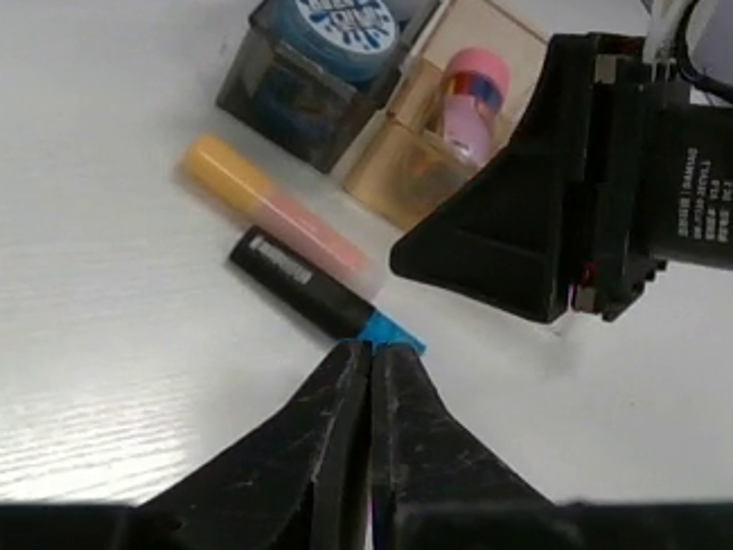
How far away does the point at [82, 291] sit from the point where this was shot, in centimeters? ~38.1 centimeters.
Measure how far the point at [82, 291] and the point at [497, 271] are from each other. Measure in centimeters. ~18.5 centimeters.
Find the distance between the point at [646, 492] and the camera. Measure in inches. ~18.6 inches.
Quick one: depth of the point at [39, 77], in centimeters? ~43.2 centimeters.
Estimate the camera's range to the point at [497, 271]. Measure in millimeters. ~301 millimeters.
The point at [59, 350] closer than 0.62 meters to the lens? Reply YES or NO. YES.
